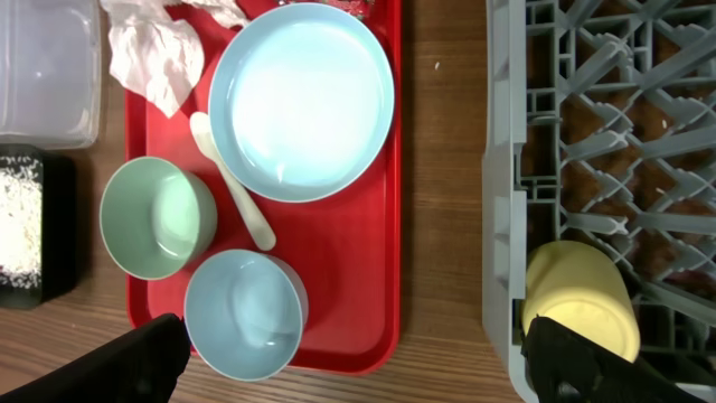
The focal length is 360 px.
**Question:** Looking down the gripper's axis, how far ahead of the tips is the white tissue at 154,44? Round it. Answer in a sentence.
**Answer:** I'd say 33cm.

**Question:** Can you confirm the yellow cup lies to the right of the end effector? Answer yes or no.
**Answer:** Yes.

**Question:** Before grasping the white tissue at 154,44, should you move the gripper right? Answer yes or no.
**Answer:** No.

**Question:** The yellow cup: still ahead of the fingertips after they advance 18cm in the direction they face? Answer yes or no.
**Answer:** No.

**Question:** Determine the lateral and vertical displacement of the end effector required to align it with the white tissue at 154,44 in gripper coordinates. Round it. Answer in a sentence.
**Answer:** Shift 21cm left and 6cm up.

